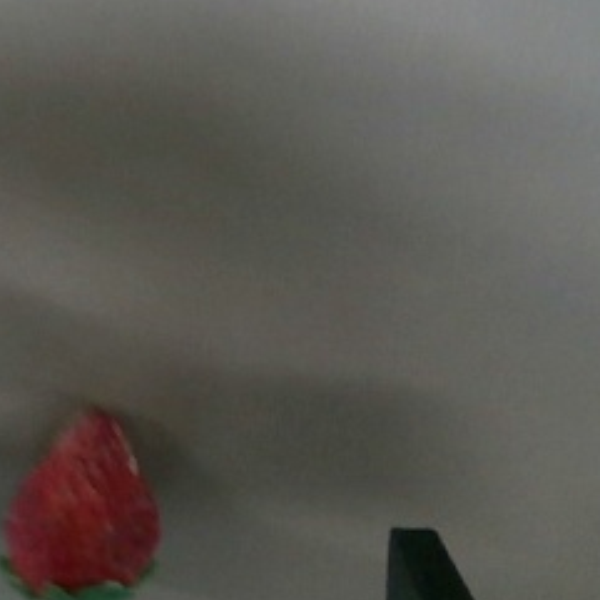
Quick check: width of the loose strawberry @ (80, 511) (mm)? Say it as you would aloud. thirty millimetres
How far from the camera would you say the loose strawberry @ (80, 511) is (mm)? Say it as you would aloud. one hundred eighty-three millimetres
